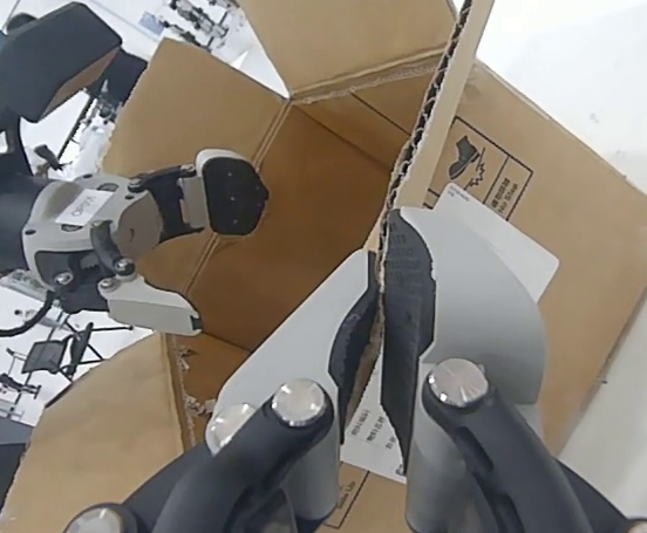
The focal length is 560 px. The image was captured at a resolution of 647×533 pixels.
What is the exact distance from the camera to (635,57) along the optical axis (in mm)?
366

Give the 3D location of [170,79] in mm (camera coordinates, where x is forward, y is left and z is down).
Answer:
(425, 116, -137)

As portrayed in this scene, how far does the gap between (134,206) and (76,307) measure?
0.068m

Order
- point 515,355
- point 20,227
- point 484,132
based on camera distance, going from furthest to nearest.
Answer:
point 20,227, point 484,132, point 515,355

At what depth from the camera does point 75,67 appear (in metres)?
0.279

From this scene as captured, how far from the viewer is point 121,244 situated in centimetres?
32.9

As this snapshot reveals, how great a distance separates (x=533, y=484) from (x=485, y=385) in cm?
1.6

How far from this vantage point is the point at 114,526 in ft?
0.239

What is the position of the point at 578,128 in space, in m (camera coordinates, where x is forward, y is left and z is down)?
(0.390, -0.181, -0.100)

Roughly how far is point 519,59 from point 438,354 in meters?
0.490

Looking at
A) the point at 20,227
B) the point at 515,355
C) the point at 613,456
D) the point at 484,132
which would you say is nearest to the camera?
the point at 515,355

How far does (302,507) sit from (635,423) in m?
0.234

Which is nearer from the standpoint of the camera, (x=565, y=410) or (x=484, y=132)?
(x=484, y=132)

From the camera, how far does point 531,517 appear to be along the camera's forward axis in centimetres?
6.7

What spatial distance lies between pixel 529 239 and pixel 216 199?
8.23 inches

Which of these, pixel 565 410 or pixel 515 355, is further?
pixel 565 410

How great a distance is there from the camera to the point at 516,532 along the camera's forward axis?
2.62 inches

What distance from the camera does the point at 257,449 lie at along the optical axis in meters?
0.079

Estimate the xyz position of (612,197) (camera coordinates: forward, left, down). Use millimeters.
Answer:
(245, -130, -31)

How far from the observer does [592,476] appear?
266mm

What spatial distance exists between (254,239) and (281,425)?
37.1 cm

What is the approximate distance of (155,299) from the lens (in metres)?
0.287

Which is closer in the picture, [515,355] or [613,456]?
[515,355]
